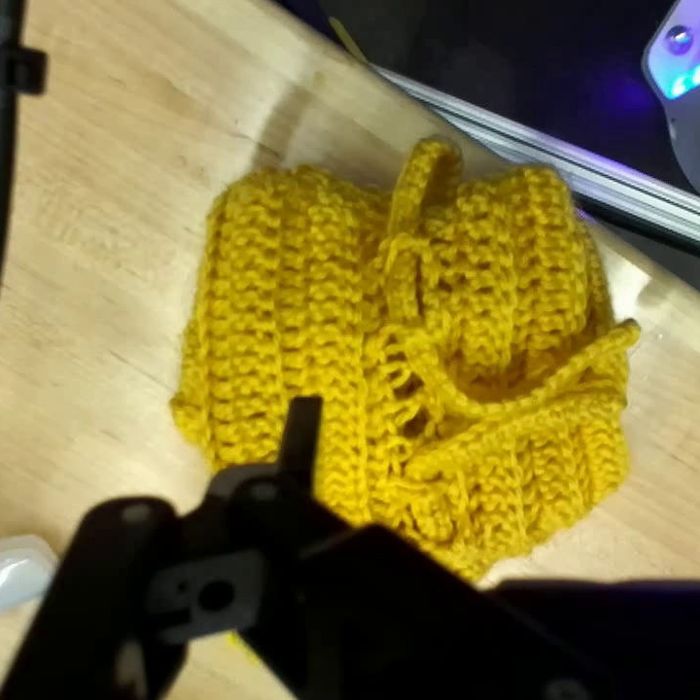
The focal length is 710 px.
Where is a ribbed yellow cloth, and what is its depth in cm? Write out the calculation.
Location: (405, 302)
Edges: (194, 307), (624, 393)
Span in pixels = √((624 − 194)² + (393 − 307)²) = 439 px
Actual span ≈ 15.4 cm
Distance from the camera = focal length × actual span ÷ span in pixels = 710 × 15.4 ÷ 439 = 24.9 cm
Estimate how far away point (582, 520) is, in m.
0.308
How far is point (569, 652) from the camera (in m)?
0.074
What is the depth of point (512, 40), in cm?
43.9
